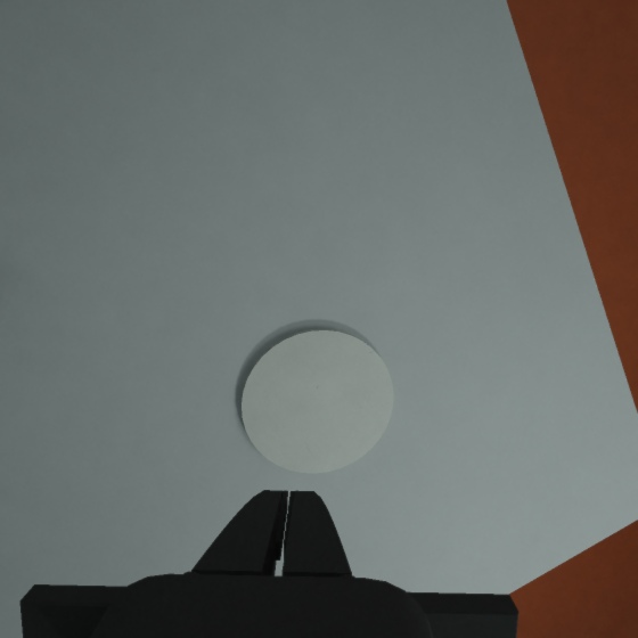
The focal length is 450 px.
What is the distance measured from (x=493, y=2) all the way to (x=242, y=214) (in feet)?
0.580

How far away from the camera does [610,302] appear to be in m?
1.300

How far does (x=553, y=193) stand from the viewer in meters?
0.271

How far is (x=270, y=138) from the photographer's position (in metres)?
0.238

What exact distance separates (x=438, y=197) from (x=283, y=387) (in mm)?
145

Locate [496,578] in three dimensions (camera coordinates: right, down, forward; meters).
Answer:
(0.134, 0.196, 0.337)

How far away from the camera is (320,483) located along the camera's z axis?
0.293m

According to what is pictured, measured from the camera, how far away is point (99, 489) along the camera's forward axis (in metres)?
0.269

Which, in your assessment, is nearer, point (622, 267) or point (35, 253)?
point (35, 253)

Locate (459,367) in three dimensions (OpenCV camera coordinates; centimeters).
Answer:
(9.1, 3.1, 28.9)

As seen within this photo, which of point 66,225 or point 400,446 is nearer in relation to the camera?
point 66,225

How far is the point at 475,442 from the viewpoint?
12.00 inches

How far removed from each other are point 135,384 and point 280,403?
0.279 feet

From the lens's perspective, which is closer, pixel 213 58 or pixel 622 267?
pixel 213 58

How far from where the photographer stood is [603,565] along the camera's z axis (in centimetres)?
154.7

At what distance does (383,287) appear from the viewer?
26.8 cm

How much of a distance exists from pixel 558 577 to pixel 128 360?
1.794m

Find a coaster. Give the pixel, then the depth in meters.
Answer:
[317, 401], 0.274 meters
